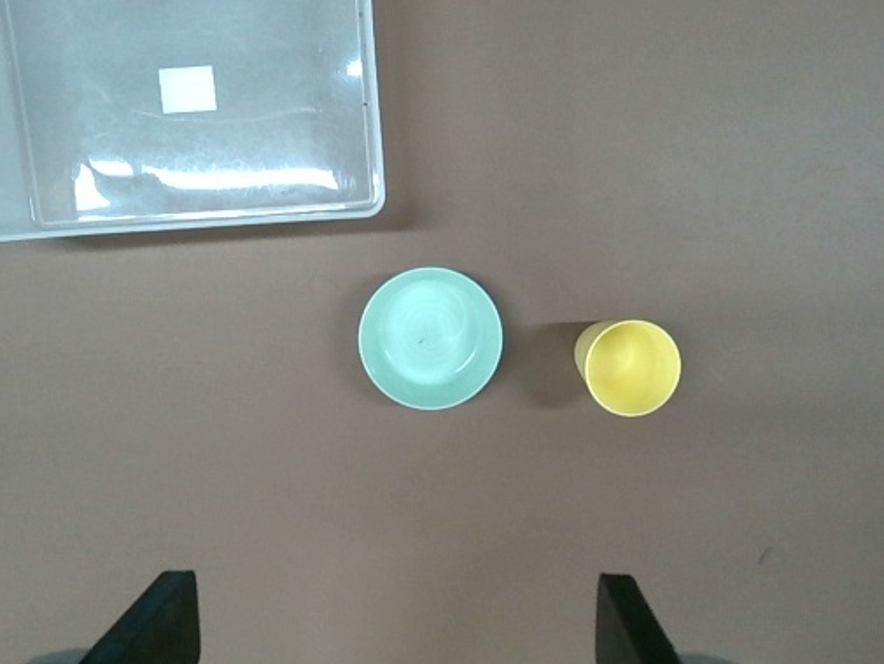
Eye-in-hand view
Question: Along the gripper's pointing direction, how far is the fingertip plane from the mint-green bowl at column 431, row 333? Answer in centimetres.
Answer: 44.7 cm

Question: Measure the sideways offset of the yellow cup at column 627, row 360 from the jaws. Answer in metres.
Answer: right by 0.167 m

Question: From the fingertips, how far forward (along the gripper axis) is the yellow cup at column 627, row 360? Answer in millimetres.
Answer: 409 mm

